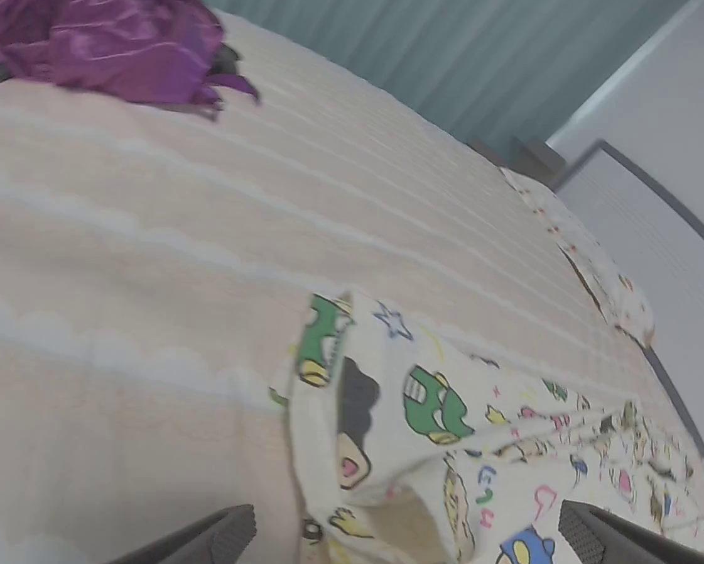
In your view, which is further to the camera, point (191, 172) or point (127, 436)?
point (191, 172)

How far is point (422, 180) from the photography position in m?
0.495

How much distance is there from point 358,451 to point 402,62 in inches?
61.86

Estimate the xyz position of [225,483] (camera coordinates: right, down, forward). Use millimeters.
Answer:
(-48, 69, 99)

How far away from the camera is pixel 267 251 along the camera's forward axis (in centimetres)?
20.1

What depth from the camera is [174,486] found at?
9.1 cm

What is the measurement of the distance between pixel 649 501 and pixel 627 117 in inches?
68.01

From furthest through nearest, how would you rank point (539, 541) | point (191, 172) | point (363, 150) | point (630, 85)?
1. point (630, 85)
2. point (363, 150)
3. point (191, 172)
4. point (539, 541)

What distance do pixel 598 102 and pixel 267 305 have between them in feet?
6.579

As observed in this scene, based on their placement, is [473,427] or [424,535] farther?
[473,427]

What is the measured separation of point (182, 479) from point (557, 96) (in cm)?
202.7

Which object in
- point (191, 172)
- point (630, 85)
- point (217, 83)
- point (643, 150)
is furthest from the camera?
point (630, 85)

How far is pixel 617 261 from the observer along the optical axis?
102.4cm

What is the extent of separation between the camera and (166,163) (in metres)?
0.212

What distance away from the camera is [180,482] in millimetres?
93

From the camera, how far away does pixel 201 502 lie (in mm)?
91

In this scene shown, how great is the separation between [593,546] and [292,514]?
0.329 ft

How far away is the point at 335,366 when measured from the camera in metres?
0.143

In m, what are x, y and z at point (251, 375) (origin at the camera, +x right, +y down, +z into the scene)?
(-0.045, 0.039, 0.138)

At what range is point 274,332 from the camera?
16.1cm

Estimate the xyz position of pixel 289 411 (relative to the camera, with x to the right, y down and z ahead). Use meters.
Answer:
(-0.028, 0.054, 0.133)

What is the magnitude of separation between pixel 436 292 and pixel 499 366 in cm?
8.1

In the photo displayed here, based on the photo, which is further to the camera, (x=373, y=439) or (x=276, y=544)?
(x=373, y=439)
